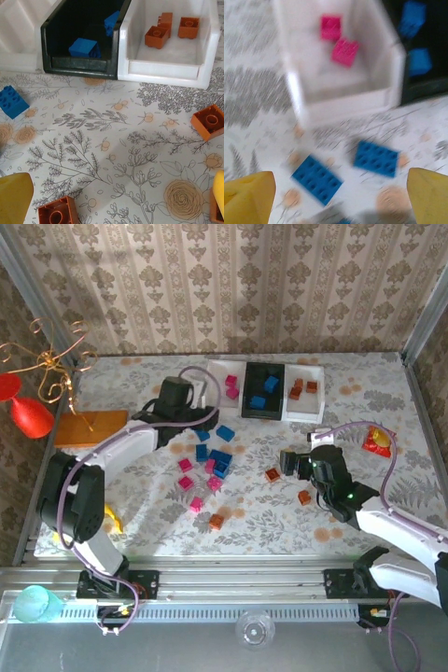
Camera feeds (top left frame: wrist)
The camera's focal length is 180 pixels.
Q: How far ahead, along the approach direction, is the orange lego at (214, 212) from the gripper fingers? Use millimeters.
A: 41 millimeters
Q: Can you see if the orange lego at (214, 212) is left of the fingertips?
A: no
